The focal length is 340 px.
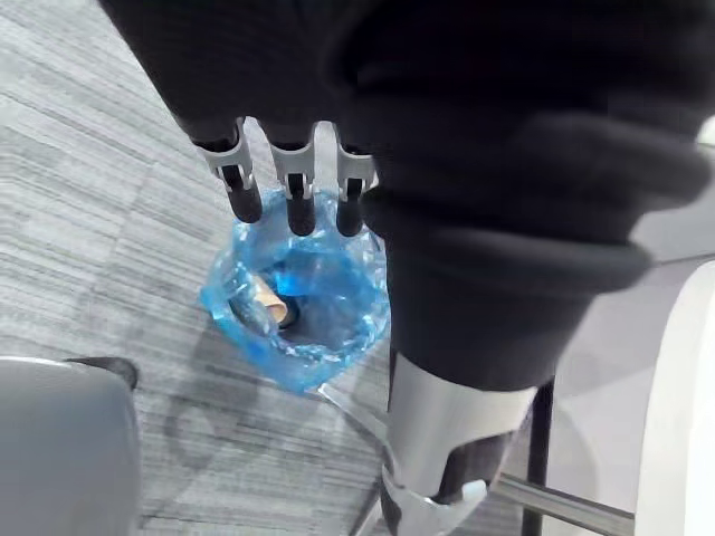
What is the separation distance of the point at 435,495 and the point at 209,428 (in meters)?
0.537

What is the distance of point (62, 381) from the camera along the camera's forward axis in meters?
0.186

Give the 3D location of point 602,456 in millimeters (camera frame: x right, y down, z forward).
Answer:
(555, 416, 788)

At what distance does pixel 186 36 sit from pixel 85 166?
58.0 centimetres

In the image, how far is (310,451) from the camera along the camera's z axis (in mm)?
597

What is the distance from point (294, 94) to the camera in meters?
0.070

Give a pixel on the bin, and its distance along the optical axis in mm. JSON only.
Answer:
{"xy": [299, 298], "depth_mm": 581}

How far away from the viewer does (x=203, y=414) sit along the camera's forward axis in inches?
20.50

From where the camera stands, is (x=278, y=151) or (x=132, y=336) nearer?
(x=278, y=151)

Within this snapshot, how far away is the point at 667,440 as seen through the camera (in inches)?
7.12

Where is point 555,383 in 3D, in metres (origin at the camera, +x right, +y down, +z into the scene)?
(0.531, 0.294, 0.942)

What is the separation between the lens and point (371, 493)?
64.7 cm

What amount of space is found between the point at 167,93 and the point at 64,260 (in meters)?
0.528

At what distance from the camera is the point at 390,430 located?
89mm

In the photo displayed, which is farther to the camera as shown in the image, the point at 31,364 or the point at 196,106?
the point at 31,364

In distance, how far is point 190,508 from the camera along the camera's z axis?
1.635 feet

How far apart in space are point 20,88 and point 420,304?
0.695 meters

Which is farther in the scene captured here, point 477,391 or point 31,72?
point 31,72
